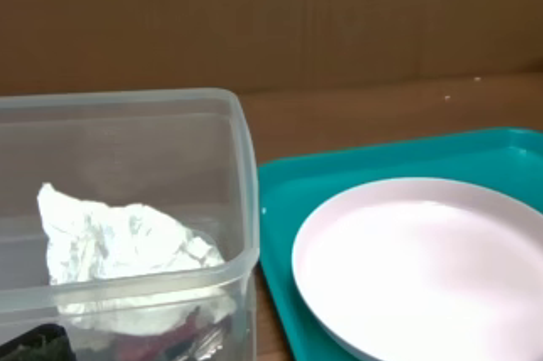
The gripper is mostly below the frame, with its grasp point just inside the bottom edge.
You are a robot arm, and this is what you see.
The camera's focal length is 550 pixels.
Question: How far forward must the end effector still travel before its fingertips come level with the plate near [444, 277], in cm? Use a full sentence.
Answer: To be level with the plate near [444, 277], the gripper must still advance 21.8 cm.

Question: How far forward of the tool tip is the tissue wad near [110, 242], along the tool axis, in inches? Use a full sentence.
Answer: The along-axis distance from the fingertips to the tissue wad near [110, 242] works out to 6.7 in.

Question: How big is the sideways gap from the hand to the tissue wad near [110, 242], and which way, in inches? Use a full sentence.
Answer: The left-right offset of the tissue wad near [110, 242] with respect to the end effector is 4.7 in to the left.

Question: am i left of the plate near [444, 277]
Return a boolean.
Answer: true

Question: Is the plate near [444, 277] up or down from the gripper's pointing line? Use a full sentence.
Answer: For pointing at the plate near [444, 277], the required vertical shift in the tool frame is down.

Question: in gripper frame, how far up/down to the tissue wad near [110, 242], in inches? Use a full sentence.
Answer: The gripper's vertical error to the tissue wad near [110, 242], expressed in its own frame, is 3.6 in down.

